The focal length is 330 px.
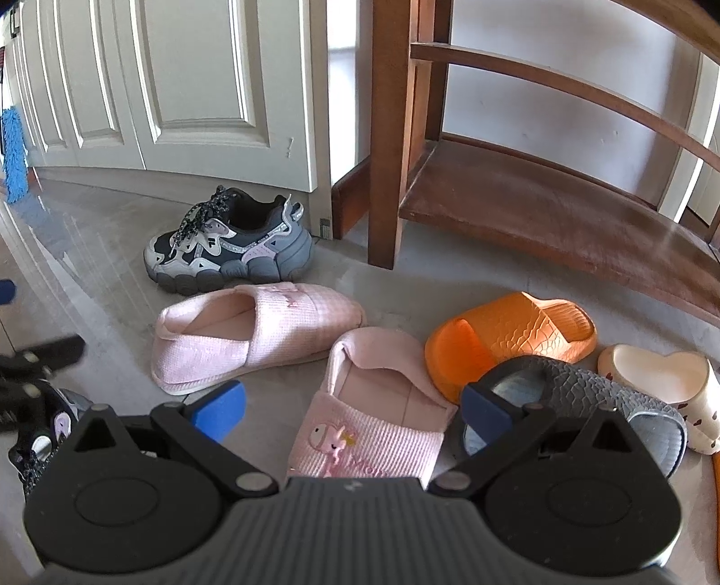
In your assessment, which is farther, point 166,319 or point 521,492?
point 166,319

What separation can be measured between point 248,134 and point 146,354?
316mm

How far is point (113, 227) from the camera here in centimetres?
56.0

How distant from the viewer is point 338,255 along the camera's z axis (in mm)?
474

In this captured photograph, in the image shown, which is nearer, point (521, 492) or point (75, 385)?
point (521, 492)

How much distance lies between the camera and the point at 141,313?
1.289 ft

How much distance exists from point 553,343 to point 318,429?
0.720 feet

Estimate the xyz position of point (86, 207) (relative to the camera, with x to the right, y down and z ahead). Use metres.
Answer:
(-0.696, -0.230, 0.644)

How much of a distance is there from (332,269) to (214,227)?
0.164 m

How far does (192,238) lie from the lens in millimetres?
397

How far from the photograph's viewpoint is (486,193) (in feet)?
1.398

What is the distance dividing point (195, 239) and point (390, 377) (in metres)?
0.290

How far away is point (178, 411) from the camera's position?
0.275ft

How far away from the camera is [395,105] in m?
0.303

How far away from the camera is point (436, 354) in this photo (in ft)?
1.002

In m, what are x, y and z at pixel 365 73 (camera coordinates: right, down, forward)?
(0.009, -0.317, 0.419)

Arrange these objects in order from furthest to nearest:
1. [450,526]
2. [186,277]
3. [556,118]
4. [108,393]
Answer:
[556,118]
[186,277]
[108,393]
[450,526]

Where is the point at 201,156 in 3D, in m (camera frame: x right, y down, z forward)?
(-0.248, -0.218, 0.467)

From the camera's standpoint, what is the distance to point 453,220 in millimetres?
372

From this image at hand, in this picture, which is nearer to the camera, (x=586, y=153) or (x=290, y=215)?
(x=290, y=215)

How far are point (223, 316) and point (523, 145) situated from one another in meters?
0.628

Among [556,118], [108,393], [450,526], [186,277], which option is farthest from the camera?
[556,118]

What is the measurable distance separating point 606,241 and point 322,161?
391mm
